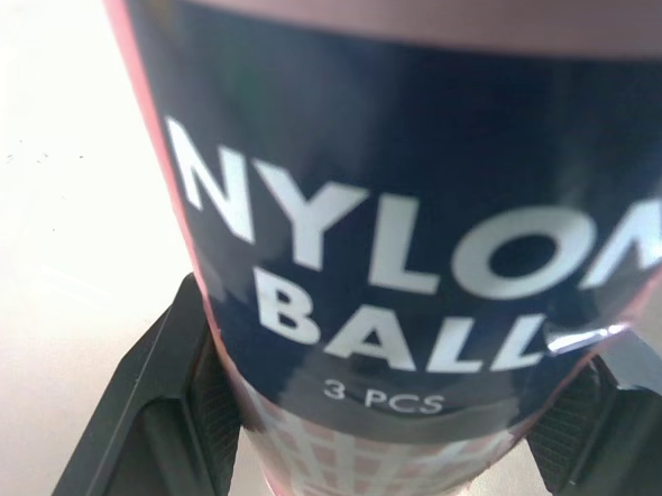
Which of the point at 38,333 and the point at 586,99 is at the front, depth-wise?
The point at 586,99.

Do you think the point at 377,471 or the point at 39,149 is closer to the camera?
The point at 377,471.

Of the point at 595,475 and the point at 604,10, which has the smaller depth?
The point at 604,10.

